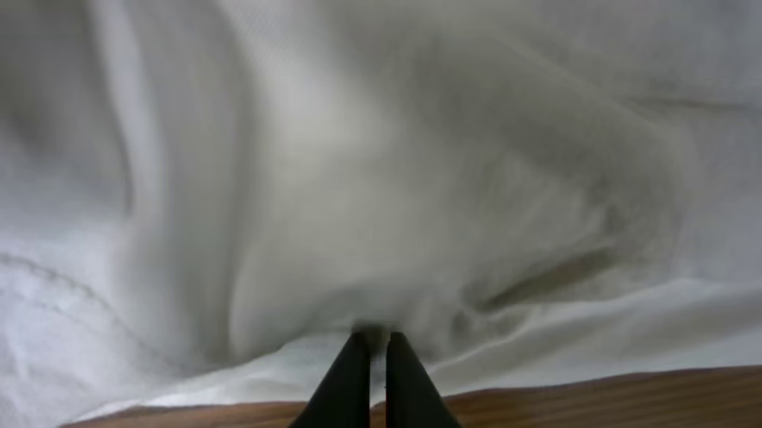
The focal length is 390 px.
fingertips to the white cloth at <300, 167> (cm; positive means right and up and forward):
-2, 5, 0
